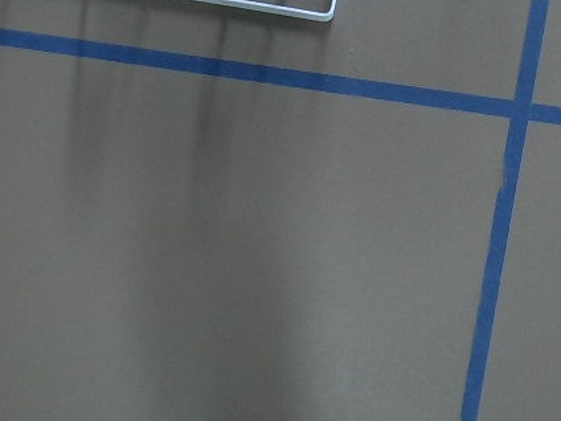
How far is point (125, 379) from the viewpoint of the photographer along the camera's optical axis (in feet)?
1.220

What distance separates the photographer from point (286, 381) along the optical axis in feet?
1.194

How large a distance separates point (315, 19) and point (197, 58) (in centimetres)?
7.1

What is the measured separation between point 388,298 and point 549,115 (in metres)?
0.137

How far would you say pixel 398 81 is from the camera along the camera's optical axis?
1.115 ft

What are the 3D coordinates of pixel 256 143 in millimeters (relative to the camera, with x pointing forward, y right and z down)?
(350, -14, -38)

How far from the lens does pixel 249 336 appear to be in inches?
14.30

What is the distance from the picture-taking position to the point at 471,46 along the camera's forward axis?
1.096ft

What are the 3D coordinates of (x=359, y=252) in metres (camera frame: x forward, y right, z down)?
(0.352, 0.045, 0.024)

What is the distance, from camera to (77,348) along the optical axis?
372 millimetres

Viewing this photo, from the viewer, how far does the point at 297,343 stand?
1.185ft

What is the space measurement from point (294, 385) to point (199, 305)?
7.3 cm

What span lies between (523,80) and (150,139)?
0.703ft

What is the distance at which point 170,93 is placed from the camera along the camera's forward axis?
1.152ft

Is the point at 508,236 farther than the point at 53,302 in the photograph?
No

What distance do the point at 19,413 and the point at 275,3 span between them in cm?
28.7

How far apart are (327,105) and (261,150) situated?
0.046 m

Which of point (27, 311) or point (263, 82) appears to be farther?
point (27, 311)

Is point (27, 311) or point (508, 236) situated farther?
point (27, 311)

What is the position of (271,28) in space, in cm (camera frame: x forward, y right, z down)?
(34.2, -0.5, -10.3)

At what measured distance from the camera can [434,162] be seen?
343 millimetres
